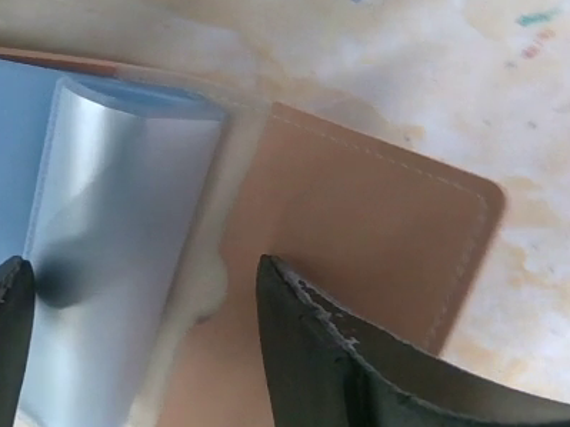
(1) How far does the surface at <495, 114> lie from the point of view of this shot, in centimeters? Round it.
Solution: 18 centimeters
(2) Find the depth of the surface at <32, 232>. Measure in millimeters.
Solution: 138 millimeters
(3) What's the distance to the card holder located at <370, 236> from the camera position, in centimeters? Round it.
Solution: 14 centimeters
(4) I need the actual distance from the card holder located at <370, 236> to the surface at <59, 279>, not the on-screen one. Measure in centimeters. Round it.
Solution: 7 centimeters
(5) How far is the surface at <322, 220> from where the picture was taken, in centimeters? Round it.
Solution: 14 centimeters
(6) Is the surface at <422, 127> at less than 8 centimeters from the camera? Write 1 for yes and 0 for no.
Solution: 0
